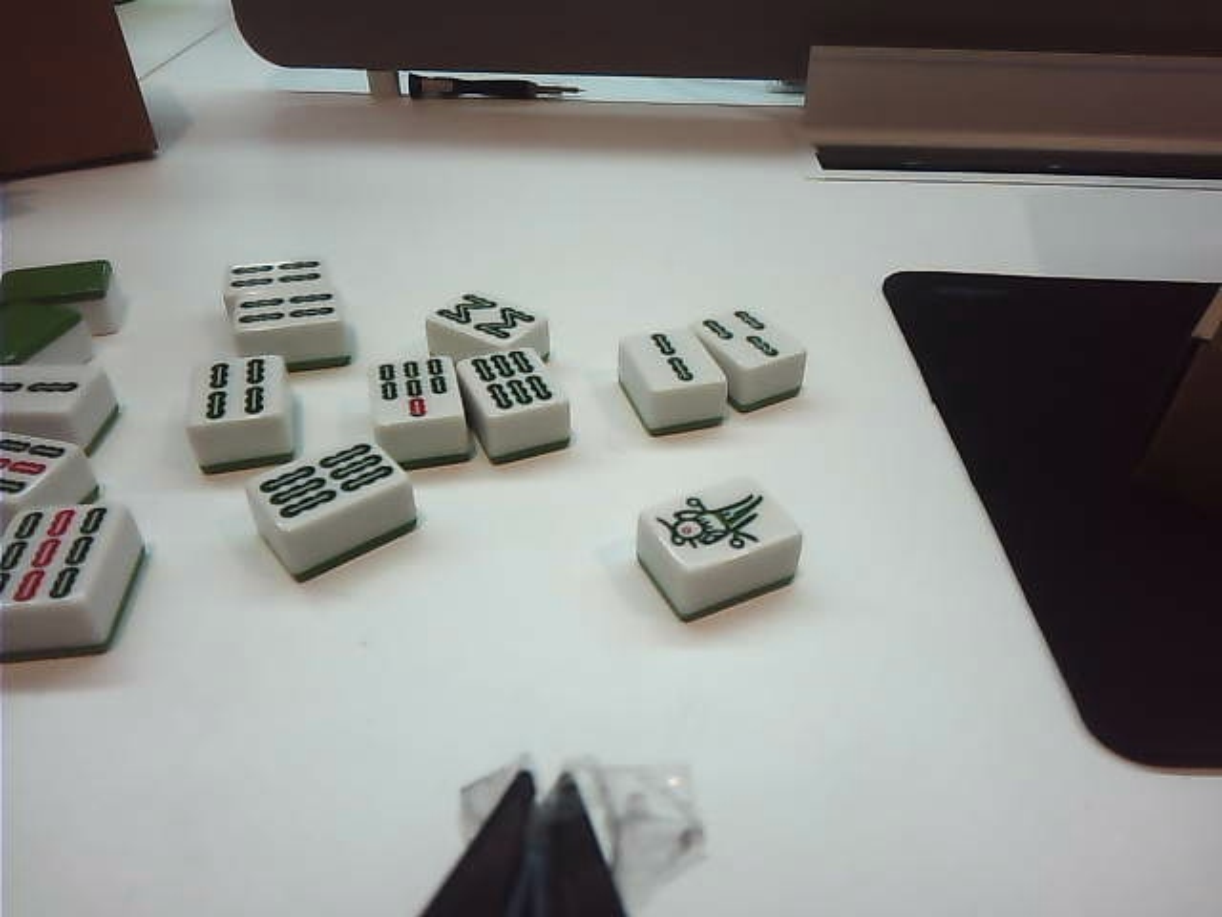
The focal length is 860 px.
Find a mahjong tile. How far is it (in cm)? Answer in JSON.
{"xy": [718, 545], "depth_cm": 26.3}
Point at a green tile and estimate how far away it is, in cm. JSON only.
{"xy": [79, 281], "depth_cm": 38.5}
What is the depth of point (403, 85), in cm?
69.1
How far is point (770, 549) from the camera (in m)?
0.27
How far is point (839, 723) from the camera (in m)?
0.24
